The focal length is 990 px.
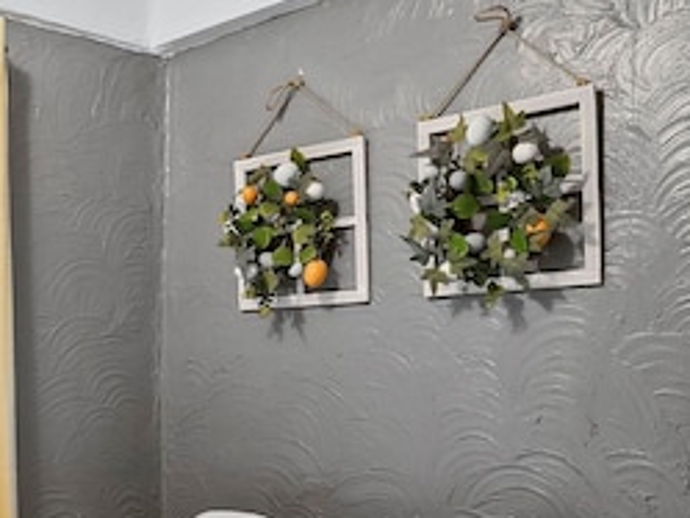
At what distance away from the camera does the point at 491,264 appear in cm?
209

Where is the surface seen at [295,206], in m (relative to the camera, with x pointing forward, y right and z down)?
(2.43, -0.13, -0.13)

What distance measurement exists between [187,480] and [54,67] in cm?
117

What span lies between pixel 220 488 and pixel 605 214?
122 cm

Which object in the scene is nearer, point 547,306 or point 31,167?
point 547,306

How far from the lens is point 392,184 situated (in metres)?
2.34

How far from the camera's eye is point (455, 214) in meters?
2.12

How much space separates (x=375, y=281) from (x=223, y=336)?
50cm

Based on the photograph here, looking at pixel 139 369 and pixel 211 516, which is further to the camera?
pixel 139 369

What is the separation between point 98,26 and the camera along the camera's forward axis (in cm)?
264

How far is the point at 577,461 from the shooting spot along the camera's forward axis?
203 centimetres

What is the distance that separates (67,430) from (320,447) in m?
0.67

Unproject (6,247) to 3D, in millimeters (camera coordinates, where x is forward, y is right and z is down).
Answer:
(2227, -788, -28)

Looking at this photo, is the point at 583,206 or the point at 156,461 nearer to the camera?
the point at 583,206

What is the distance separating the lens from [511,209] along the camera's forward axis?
2.05 metres

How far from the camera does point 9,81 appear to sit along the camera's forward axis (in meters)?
2.45

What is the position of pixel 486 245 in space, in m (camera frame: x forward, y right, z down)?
(2.09, 0.28, -0.02)

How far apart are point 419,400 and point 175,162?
1.03 m

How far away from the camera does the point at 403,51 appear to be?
2347 millimetres

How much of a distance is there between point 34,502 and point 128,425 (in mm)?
359

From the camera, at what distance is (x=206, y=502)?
262 centimetres
